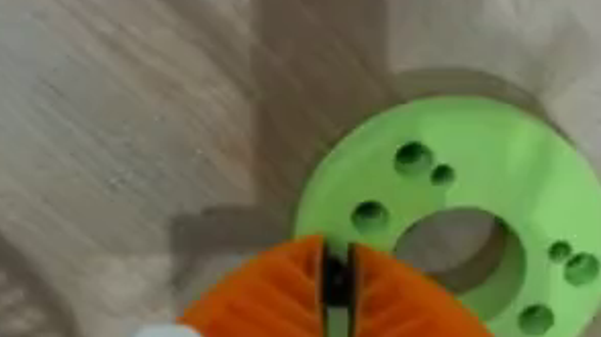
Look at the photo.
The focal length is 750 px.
Not the pixel distance, the real one: how far is the spot at pixel (x=109, y=88) from the spot at pixel (x=546, y=291) in millimetres? -> 135
does the spot at pixel (x=219, y=166) sit further than 400 millimeters away from the lens
(Y/N) -> N
How far back from the lens is the spot at pixel (x=115, y=207) in millimetres? -> 214
What's the depth of the spot at pixel (x=546, y=291) in this frame in millimetres? -> 213
Kindly provide the distance between the spot at pixel (x=219, y=166) and the spot at pixel (x=364, y=190). In millimetres, please. -> 41
i need the depth for the spot at pixel (x=364, y=190)
In millimetres, please. -> 208
